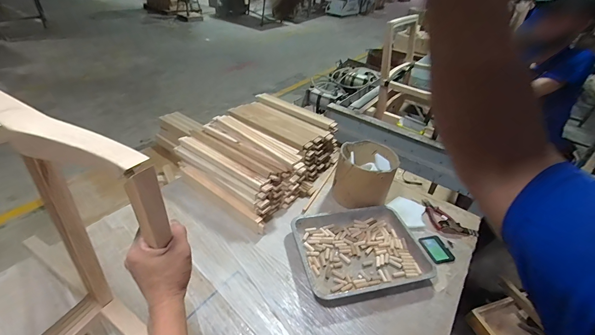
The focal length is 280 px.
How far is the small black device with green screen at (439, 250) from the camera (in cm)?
95.4
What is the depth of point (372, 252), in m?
0.873
